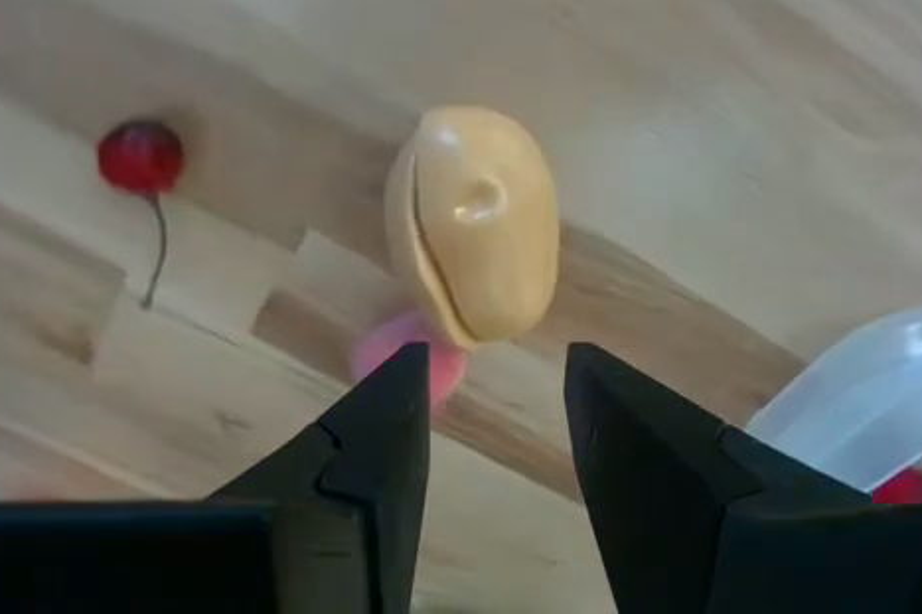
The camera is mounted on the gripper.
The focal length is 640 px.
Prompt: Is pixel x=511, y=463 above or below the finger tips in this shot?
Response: Below

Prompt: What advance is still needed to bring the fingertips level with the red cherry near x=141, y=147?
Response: About 0.065 m

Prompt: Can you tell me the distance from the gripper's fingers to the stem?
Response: About 0.125 m

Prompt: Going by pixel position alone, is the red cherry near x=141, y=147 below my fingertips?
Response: No

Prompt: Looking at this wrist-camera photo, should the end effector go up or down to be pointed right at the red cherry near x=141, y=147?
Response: Up

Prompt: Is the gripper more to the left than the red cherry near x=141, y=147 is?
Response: No

